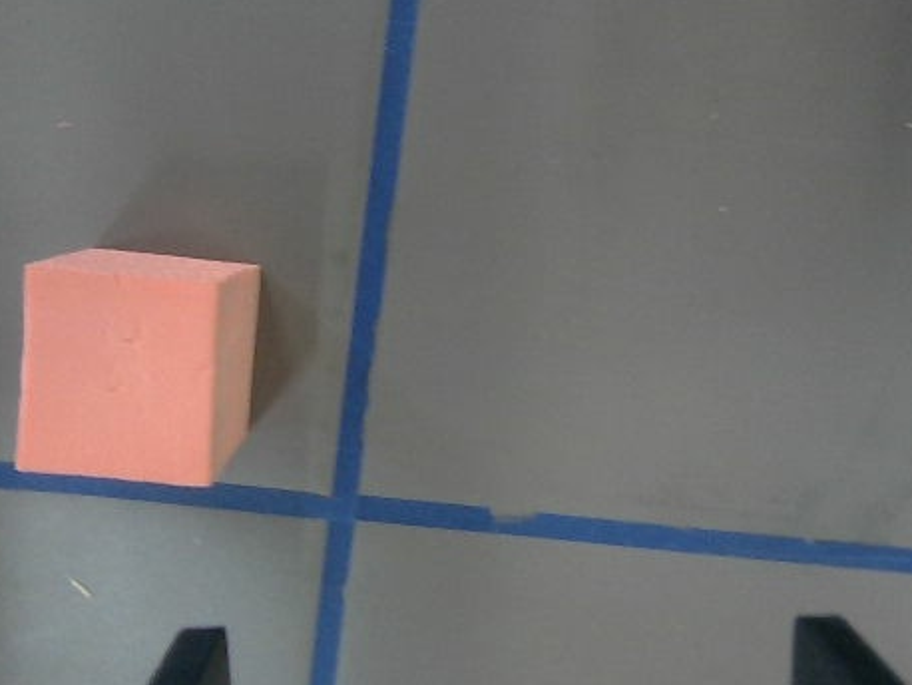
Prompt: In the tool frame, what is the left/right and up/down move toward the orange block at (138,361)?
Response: The alignment correction needed for the orange block at (138,361) in the gripper's own frame is 10.0 cm to the left and 3.1 cm up.

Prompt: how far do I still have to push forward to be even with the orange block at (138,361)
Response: The approach depth from the fingertips to the orange block at (138,361) is about 11.3 cm.

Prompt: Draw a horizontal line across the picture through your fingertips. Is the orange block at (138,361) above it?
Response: Yes.

